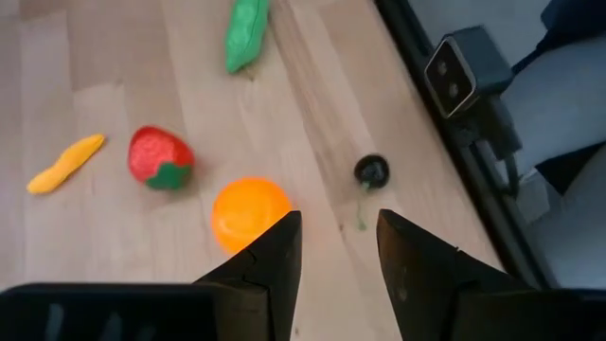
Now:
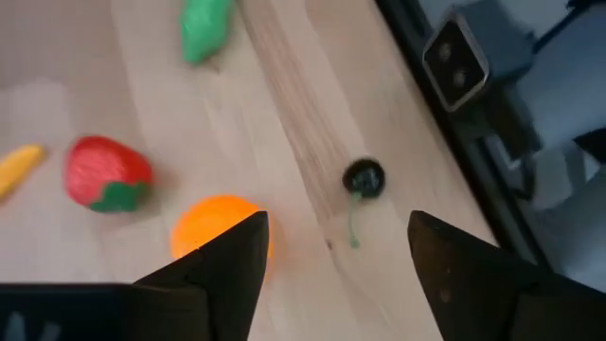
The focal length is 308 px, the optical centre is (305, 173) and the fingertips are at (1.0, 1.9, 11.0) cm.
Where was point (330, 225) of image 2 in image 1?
[342, 210]
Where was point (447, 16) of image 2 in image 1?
[443, 39]
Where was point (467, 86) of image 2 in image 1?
[460, 97]
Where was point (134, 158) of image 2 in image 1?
[183, 145]
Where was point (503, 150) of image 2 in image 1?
[491, 153]
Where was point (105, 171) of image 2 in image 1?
[161, 153]
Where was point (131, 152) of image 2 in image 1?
[180, 140]
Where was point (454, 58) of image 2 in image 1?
[448, 73]
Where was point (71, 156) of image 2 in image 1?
[133, 140]
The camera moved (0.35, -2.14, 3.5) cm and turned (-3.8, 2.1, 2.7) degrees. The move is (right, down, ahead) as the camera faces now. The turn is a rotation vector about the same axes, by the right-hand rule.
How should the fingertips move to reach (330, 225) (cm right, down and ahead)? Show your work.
Same point in image 1: (342, 210)
Lens distortion: small
With the camera's turn undone = (342, 210) rotated by (3.8, -2.1, -2.7) degrees = (332, 188)
Shift in y = 188 - 225 = -37 px
Pixels from centre = 188 - 173 = 15 px
Depth = (focal length * move down - pixels from centre * move ahead) / shift = (308 * (-2.14) - 15 * 3.5) / (-37) = (-659.12 - 52.5) / (-37) = -711.62 / (-37) = 19.2 cm
Right of the camera = (x - centre x) * depth / focal length = (330 - 305) * 19.2 / 308 = 1.6 cm
Down from the camera = (y - centre y) * depth / focal length = (225 - 173) * 19.2 / 308 = 3.2 cm
Offset = (right, down, depth) - fingertips = (1.6, 3.2, 19.2) - (1.0, 1.9, 11.0) = (0.6, 1.3, 8.2) cm
Between the fingers? no
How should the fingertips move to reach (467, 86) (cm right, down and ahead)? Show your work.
Same point in image 1: (460, 97)
Lens distortion: small
With the camera's turn undone = (460, 97) rotated by (3.8, -2.1, -2.7) degrees = (445, 69)
Shift in x = 445 - 467 = -22 px
Pixels from centre = 445 - 305 = 140 px
Depth = (focal length * move right - pixels from centre * move ahead) / shift = (308 * 0.35 - 140 * 3.5) / (-22) = (107.8 - 490) / (-22) = -382.2 / (-22) = 17.4 cm
Right of the camera = (x - centre x) * depth / focal length = (467 - 305) * 17.4 / 308 = 9.2 cm
Down from the camera = (y - centre y) * depth / focal length = (86 - 173) * 17.4 / 308 = -4.9 cm
Offset = (right, down, depth) - fingertips = (9.2, -4.9, 17.4) - (1.0, 1.9, 11.0) = (8.2, -6.8, 6.4) cm
Between the fingers? no
